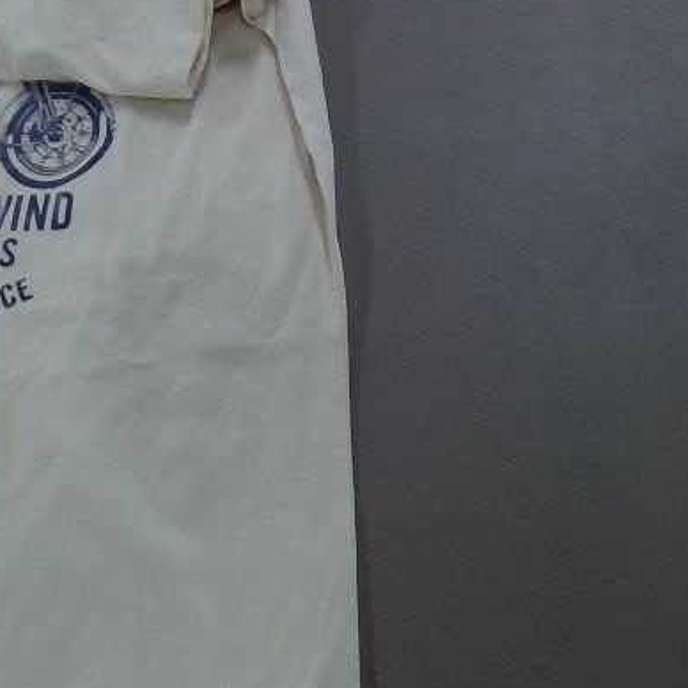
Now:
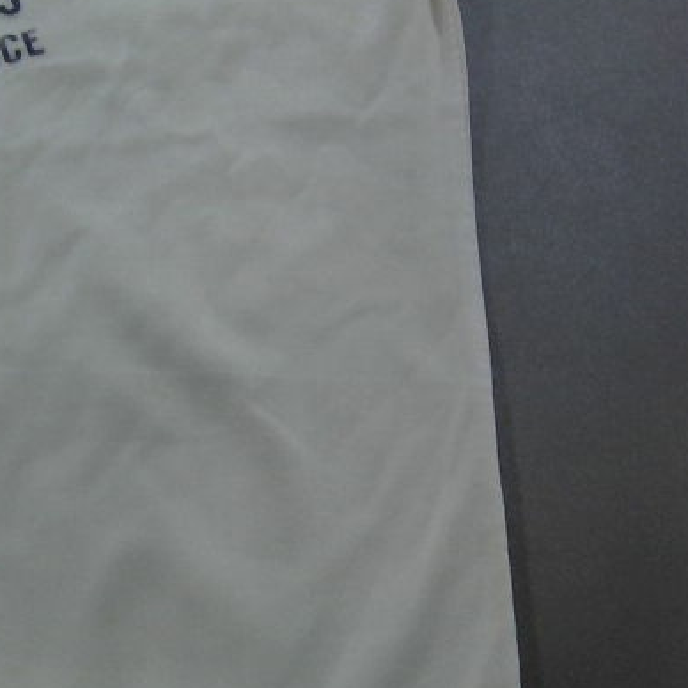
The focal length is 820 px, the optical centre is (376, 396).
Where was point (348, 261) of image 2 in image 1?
[254, 467]
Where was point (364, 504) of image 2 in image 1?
[258, 660]
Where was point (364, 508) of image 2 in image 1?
[258, 663]
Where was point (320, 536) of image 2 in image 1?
[226, 684]
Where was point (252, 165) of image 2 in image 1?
[185, 388]
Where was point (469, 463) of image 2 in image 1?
[335, 629]
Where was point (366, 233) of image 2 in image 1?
[268, 443]
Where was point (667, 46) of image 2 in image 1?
[509, 277]
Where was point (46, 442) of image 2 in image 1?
[36, 612]
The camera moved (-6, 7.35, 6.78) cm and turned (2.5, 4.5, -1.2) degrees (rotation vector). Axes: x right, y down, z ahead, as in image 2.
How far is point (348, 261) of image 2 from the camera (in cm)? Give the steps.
Match in image 1: (254, 467)
Lens distortion: small
Without the rotation = (254, 467) rotated by (-2.5, -4.5, 1.2) degrees = (185, 501)
Shift in y = 501 - 261 = 240 px
Pixels from centre = 501 - 396 = 105 px
Depth = (focal length · move down - pixels from centre · move ahead) / shift = (820 · 7.35 - 105 · 6.78) / 240 = (6027 - 711.9) / 240 = 5315.1 / 240 = 22.1 cm
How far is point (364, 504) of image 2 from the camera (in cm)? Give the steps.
Match in image 1: (258, 660)
Lens distortion: small
Without the rotation = (258, 660) rotated by (-2.5, -4.5, 1.2) degrees = (183, 701)
Shift in y = 701 - 504 = 197 px
Pixels from centre = 701 - 396 = 305 px
Depth = (focal length · move down - pixels from centre · move ahead) / shift = (820 · 7.35 - 305 · 6.78) / 197 = (6027 - 2067.9) / 197 = 3959.1 / 197 = 20.1 cm
